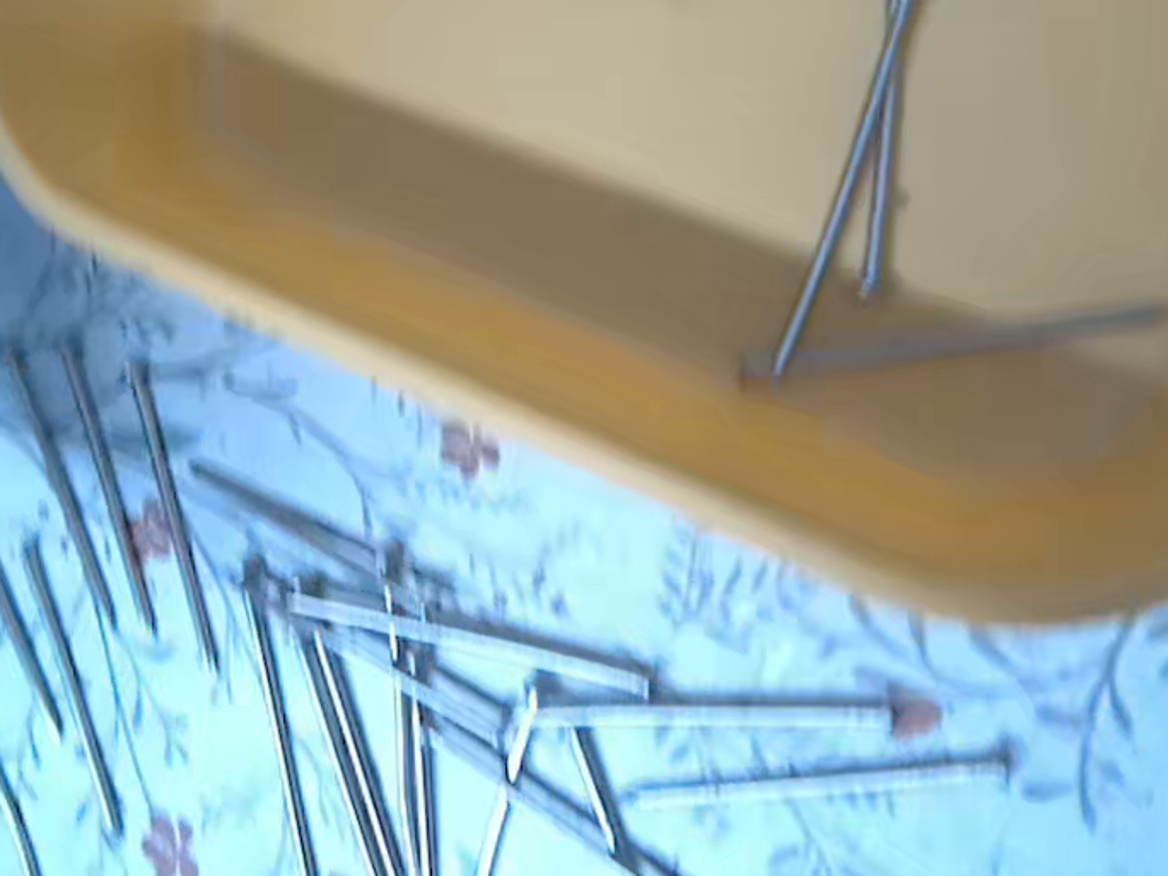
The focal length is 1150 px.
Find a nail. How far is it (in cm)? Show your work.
Position in the image: (139, 369)
Edges: (134, 359), (217, 676)
Apparent size = sqrt((217 - 134)^2 + (676 - 359)^2) = 328 px
True size: about 7.7 cm
Distance from the camera = focal length * true size / apparent size = 1150 * 7.7 / 328 = 27.0 cm
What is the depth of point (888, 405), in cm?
21.9
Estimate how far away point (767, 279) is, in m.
0.23
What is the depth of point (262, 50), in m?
0.27
